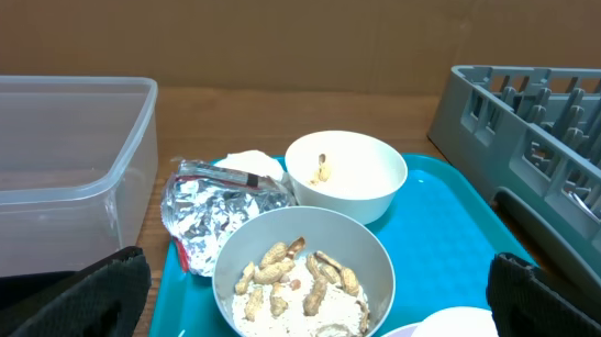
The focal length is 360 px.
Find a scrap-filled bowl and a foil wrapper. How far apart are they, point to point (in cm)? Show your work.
Scrap-filled bowl: pixel (336, 236), depth ≈ 28.4 cm
Foil wrapper: pixel (214, 198), depth ≈ 29.0 cm
Offset in the image plane ≈ 10.3 cm
Depth offset = 29.0 - 28.4 = 0.6 cm
Total distance = √(offset in the image plane² + depth offset²) = √(10.3² + 0.6²) = 10.3 cm
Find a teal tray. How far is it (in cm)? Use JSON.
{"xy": [442, 233], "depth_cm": 34.4}
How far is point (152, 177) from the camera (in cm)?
35.7
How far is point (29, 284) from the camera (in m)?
0.22
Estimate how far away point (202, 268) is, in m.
0.27
